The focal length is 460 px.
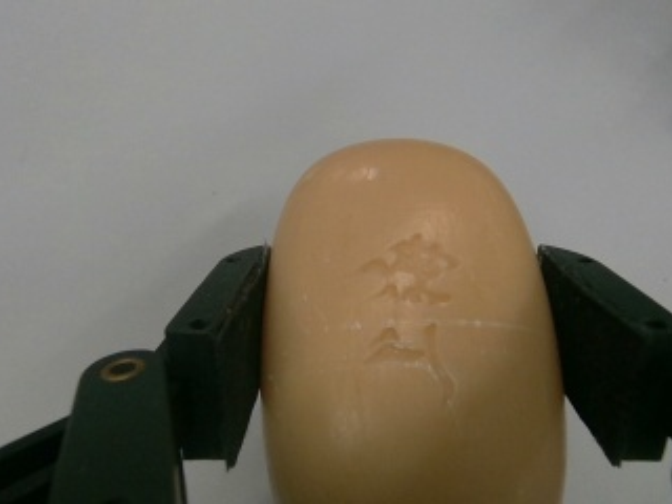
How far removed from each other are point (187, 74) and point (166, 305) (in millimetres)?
108

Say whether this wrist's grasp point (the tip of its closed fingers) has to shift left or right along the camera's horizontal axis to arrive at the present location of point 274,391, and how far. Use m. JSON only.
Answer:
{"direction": "left", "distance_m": 0.025}

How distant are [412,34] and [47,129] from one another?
0.543ft

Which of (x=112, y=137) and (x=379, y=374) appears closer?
(x=379, y=374)

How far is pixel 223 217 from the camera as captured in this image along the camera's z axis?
172 mm

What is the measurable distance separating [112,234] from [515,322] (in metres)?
0.147

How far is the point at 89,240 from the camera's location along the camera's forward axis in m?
0.169

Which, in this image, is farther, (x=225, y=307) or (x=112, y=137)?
(x=112, y=137)

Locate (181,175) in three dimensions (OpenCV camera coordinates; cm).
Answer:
(-6.0, -3.0, 18.1)

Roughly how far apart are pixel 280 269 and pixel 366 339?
0.076 ft

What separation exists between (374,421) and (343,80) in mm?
167

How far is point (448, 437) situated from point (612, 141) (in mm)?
170

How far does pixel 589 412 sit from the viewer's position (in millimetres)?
76

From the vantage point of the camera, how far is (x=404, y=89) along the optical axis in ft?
0.653

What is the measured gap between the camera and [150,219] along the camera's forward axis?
0.172m

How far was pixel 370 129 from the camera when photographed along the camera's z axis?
7.46 inches

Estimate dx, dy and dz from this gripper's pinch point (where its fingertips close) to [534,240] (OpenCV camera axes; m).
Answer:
(0.059, -0.012, 0.052)

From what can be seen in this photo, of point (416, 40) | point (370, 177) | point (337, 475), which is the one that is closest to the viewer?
point (337, 475)

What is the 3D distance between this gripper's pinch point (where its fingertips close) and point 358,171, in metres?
0.034

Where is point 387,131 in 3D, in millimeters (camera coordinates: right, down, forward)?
(22, -50, 189)

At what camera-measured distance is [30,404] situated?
14.4 centimetres

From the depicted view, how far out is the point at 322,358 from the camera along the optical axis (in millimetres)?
75

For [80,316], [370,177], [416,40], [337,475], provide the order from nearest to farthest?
[337,475]
[370,177]
[80,316]
[416,40]

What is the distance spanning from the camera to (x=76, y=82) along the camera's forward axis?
204 mm

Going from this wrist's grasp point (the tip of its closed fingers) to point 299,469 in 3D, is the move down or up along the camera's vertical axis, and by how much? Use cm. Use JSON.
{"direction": "down", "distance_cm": 2.7}

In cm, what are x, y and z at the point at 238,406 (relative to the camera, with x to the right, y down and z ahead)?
(-1.6, 2.6, 7.6)
